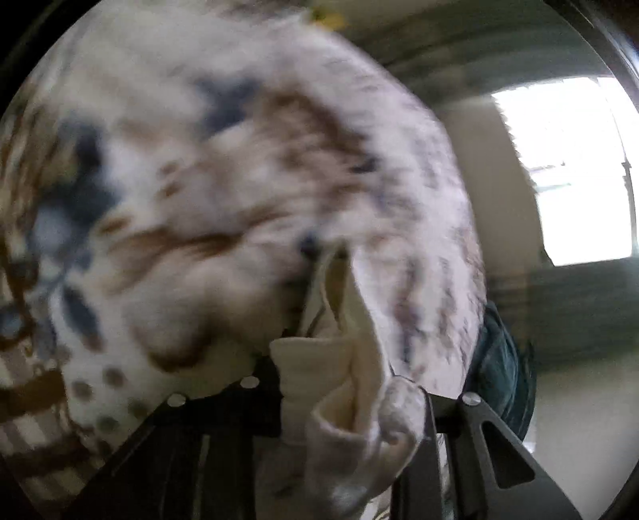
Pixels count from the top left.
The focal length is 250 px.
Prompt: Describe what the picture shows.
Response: Two black gripper fingers hold a bunched piece of white fabric in front of a large patterned cloth, with a bright window and a dark teal cloth off to the right.

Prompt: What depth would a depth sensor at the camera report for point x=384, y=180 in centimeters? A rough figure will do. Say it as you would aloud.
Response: twenty-nine centimetres

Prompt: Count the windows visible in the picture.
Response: There is one window.

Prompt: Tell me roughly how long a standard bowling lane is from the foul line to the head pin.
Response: It is 60 feet, or about 18.3 meters, long.

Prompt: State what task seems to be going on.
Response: Picking up or handling white fabric

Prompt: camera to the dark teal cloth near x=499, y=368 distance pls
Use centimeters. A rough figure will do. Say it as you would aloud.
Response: sixty-seven centimetres

